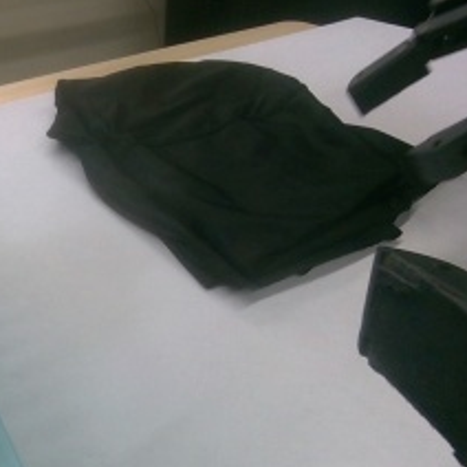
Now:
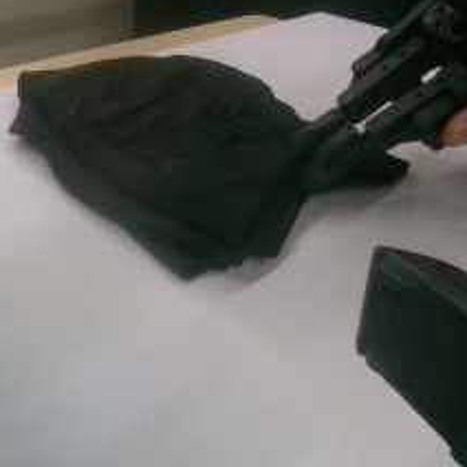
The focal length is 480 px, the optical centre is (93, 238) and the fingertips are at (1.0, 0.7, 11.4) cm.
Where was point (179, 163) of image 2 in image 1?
[214, 166]
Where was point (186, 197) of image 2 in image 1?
[221, 199]
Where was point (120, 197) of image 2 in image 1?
[155, 200]
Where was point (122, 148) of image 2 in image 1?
[157, 152]
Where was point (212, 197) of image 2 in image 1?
[248, 199]
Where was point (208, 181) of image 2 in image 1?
[243, 183]
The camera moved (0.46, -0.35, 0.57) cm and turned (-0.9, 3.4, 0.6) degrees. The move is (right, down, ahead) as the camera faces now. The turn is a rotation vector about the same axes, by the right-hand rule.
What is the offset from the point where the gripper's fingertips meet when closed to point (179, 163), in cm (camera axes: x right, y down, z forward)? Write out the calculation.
Match in image 1: (214, 166)
Lens distortion: small
Corrected for the turn = (214, 166) rotated by (0.9, -3.4, -0.6) degrees = (184, 158)
Parallax in x = 184 - 179 = 5 px, too small to triangulate
Depth by eye: about 28.5 cm
Right of the camera = (x - centre x) * depth / focal length = (179 - 93) * 28.5 / 480 = 5.1 cm
Down from the camera = (y - centre y) * depth / focal length = (163 - 238) * 28.5 / 480 = -4.5 cm
Offset = (right, down, depth) - fingertips = (5.1, -4.5, 28.5) - (1.0, 0.7, 11.4) = (4.1, -5.2, 17.1) cm
Between the fingers? no
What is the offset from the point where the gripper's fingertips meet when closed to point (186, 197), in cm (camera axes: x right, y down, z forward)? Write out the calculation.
Match in image 1: (221, 199)
Lens distortion: small
Corrected for the turn = (221, 199) rotated by (0.9, -3.4, -0.6) degrees = (191, 191)
Parallax in y = 191 - 197 = -6 px, too small to triangulate
Depth by eye: about 26.2 cm
Right of the camera = (x - centre x) * depth / focal length = (186 - 93) * 26.2 / 480 = 5.1 cm
Down from the camera = (y - centre y) * depth / focal length = (197 - 238) * 26.2 / 480 = -2.2 cm
Offset = (right, down, depth) - fingertips = (5.1, -2.2, 26.2) - (1.0, 0.7, 11.4) = (4.1, -2.9, 14.8) cm
Between the fingers? no
